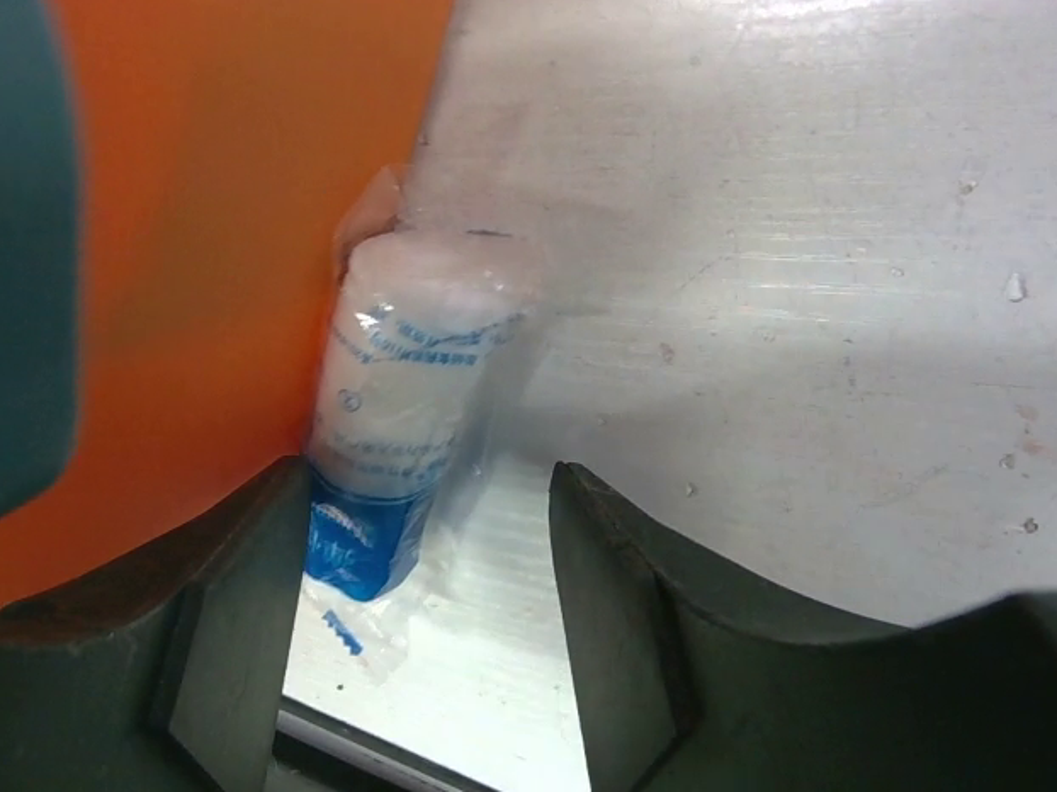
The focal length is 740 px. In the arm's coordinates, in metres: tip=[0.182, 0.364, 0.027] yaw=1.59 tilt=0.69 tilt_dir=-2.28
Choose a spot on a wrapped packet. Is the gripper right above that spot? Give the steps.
Wrapped packet: at (417, 376)
Going straight down, the gripper lands at: (428, 473)
Offset right in the image ≈ 0.004 m
Offset up in the image ≈ 0.026 m
Image right, in the arm's axes = (cos(yaw), sin(yaw)) = (cos(1.59), sin(1.59)) = (-0.019, 1.000)
Image up, in the arm's axes = (-sin(yaw), cos(yaw)) = (-1.000, -0.019)
Move = offset right * image right + offset up * image up = 0.004 * (-0.019, 1.000) + 0.026 * (-1.000, -0.019) = (-0.026, 0.004) m
New position = tip + move = (0.182, 0.364) + (-0.026, 0.004) = (0.156, 0.368) m
Distance to move = sqrt((-0.026)^2 + 0.004^2) = 0.026 m
Lined up (within 0.02 m)? 0.026 >= 0.02, so no
